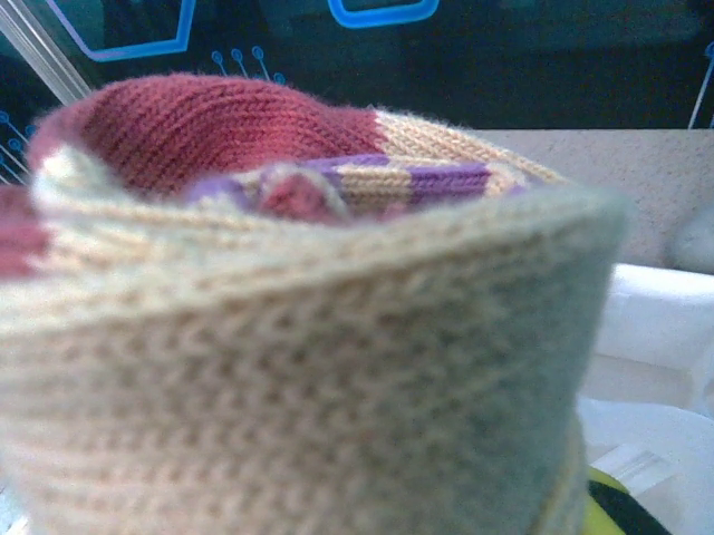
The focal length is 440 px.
Point (x=98, y=21) is at a depth of 26 in.
The range from the camera to point (x=674, y=241) is 15 in.
Taking depth into account, point (x=248, y=425) and point (x=690, y=250) are 17 in apart.
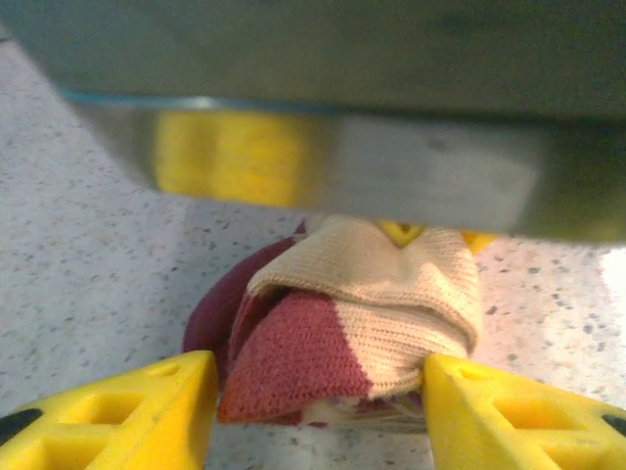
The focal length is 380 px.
Point (x=97, y=323) is at a depth of 7 in.
The range from the camera to point (x=184, y=406) is 3 in.
Taking depth into account, point (x=611, y=366) and point (x=87, y=294) are 9 in apart.
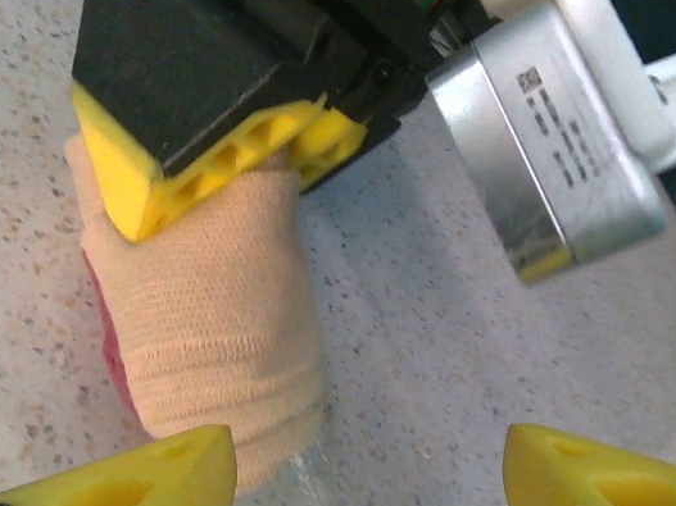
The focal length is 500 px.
Point (x=173, y=296) is at a depth of 5 in.
The range from the camera to point (x=171, y=452) is 3 in.
Taking depth into account, point (x=404, y=436) and point (x=330, y=342) are 2 in apart.
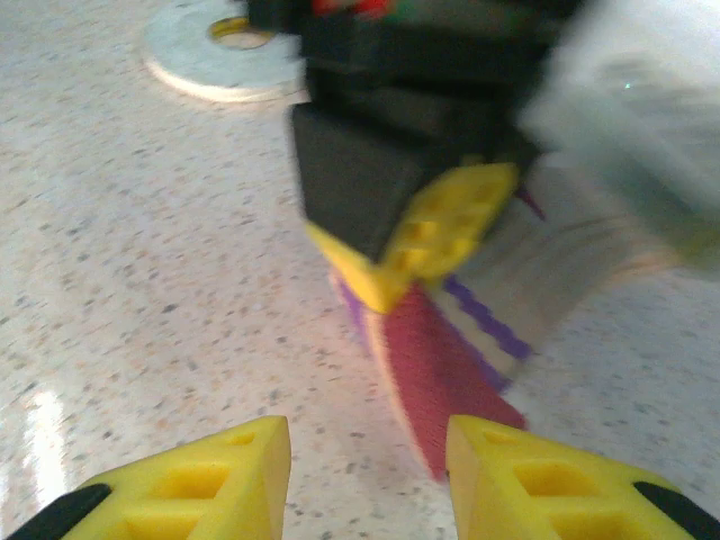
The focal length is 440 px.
Point (x=239, y=360) is at a depth of 7 in.
The range from the camera to point (x=435, y=132) is 4 in.
Taking depth into account, point (x=435, y=132) and point (x=153, y=47) are 10 in apart.
